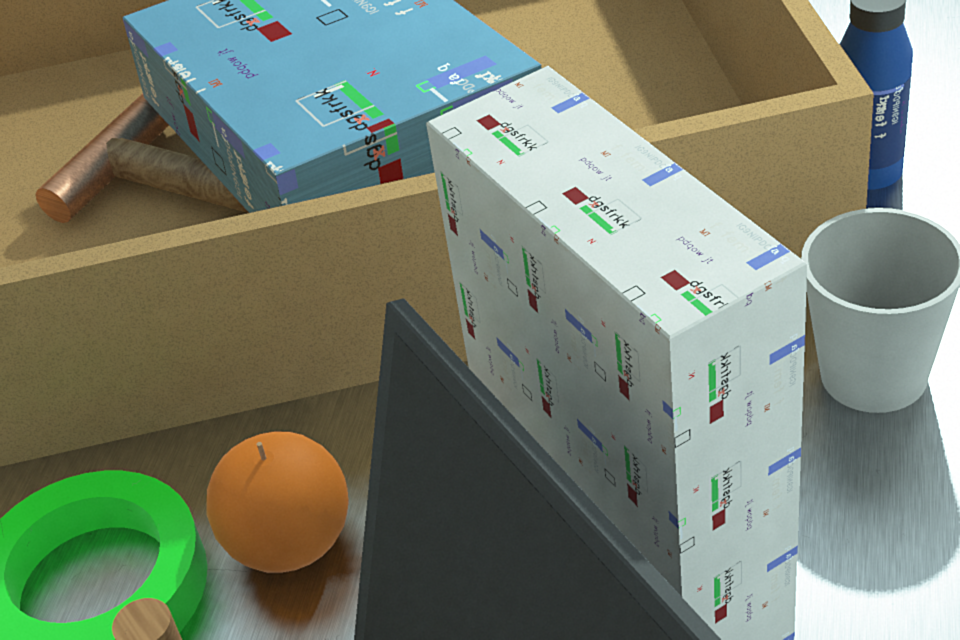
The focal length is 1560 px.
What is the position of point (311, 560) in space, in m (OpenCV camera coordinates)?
(-0.080, 0.114, 0.740)

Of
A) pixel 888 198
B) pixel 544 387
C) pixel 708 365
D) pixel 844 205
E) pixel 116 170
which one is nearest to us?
pixel 708 365

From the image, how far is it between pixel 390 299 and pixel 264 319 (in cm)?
6.6

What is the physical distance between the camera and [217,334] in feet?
2.637

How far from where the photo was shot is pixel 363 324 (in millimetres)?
819

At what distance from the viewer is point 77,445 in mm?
836

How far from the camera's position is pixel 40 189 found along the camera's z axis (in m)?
0.959

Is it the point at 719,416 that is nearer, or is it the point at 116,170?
the point at 719,416

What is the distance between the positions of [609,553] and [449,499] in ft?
0.340

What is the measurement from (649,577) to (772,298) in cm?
11.1

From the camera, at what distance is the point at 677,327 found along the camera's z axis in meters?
0.523

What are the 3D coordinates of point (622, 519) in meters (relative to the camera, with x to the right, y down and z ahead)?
(0.058, 0.081, 0.636)

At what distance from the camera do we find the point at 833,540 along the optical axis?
73.4cm

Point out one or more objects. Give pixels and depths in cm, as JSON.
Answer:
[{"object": "cup", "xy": [880, 276], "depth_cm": 80.0}, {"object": "bottle", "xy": [886, 77], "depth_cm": 86.2}]

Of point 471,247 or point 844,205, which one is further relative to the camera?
point 844,205

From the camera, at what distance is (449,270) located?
80.6cm

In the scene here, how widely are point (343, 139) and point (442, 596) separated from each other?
1.041 feet

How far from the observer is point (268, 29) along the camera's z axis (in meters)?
0.947
